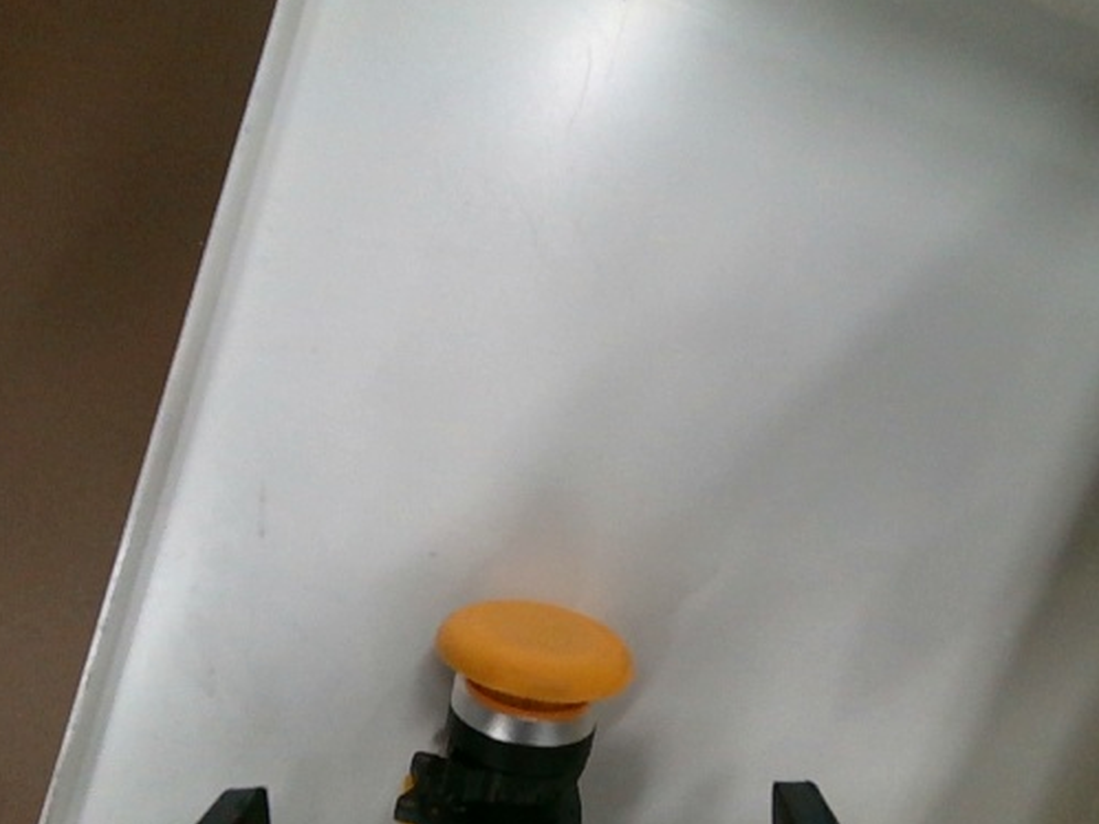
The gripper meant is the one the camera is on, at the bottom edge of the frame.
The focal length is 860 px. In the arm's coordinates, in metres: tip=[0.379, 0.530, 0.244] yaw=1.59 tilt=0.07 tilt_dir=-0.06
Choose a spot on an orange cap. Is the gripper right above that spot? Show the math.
Orange cap: at (531, 651)
Where the gripper would land: (521, 798)
Gap right in the picture ≈ 0.003 m
Gap up in the picture ≈ 0.030 m
Picture right, in the arm's axes = (cos(yaw), sin(yaw)) = (cos(1.59), sin(1.59)) = (-0.019, 1.000)
Picture up, in the arm's axes = (-sin(yaw), cos(yaw)) = (-1.000, -0.019)
Move = gap right * picture right + gap up * picture up = 0.003 * (-0.019, 1.000) + 0.030 * (-1.000, -0.019) = (-0.030, 0.002) m
New position = tip + move = (0.379, 0.530) + (-0.030, 0.002) = (0.349, 0.532) m
Distance to move = sqrt((-0.030)^2 + 0.002^2) = 0.030 m
Lined up (within 0.02 m)? 0.030 >= 0.02, so no
